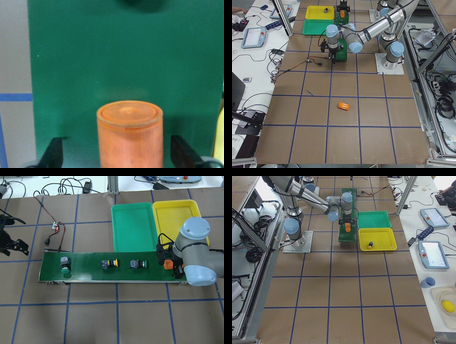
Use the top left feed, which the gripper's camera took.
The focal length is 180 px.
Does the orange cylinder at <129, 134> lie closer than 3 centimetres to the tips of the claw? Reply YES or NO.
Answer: NO
